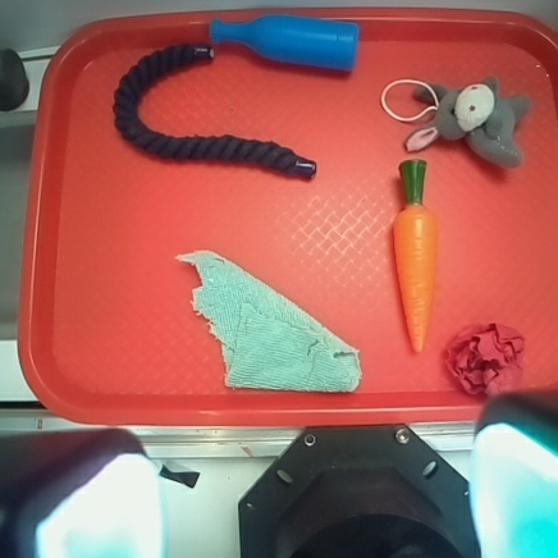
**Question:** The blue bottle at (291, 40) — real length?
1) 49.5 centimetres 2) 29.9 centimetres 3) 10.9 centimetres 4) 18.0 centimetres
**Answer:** 3

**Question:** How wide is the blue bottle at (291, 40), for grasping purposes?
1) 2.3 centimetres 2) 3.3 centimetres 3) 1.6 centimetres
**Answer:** 2

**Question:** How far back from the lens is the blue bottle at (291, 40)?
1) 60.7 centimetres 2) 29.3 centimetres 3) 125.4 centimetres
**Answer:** 2

